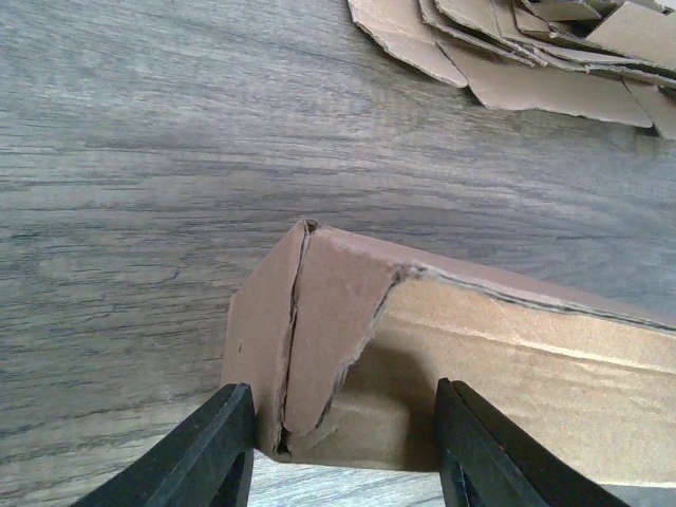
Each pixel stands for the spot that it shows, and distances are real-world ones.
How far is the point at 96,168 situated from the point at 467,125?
20.0 cm

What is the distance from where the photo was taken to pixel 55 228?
0.153 m

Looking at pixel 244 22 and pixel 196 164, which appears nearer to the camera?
pixel 196 164

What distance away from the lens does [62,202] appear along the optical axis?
6.14 inches

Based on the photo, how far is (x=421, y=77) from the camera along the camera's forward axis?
0.246 metres

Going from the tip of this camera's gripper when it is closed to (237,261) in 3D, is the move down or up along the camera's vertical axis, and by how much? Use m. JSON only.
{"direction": "up", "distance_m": 0.033}

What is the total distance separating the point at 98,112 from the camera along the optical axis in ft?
0.554

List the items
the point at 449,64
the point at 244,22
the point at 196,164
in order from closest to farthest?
the point at 196,164, the point at 244,22, the point at 449,64

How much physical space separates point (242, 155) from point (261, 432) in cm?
13.3

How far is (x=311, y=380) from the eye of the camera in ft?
0.271

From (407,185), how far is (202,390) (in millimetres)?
141

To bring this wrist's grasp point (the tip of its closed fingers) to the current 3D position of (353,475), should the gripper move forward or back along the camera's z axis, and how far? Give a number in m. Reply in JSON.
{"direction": "forward", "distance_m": 0.079}

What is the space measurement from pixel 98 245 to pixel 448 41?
0.230 meters

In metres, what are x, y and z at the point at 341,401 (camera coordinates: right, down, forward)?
(0.000, 0.031, 0.087)

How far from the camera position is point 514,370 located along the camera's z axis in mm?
104

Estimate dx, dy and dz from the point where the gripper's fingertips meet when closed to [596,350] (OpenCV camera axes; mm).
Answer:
(70, -9, 19)

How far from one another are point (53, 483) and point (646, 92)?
445mm

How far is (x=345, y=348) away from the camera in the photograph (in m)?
0.078

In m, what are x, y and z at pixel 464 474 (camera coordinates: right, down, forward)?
(0.022, 0.040, 0.075)

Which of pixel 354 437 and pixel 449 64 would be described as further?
pixel 449 64

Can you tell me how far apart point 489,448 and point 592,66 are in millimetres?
262

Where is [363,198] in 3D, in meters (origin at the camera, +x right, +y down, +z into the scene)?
(0.011, -0.030, 0.209)

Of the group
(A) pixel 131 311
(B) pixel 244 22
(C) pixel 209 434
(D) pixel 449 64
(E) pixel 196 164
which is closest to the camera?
(C) pixel 209 434

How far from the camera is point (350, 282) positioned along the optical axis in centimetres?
8.1

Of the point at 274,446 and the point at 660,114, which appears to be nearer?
the point at 274,446

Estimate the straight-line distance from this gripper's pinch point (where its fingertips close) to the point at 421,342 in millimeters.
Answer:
23

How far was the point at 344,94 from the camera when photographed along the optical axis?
0.724 ft
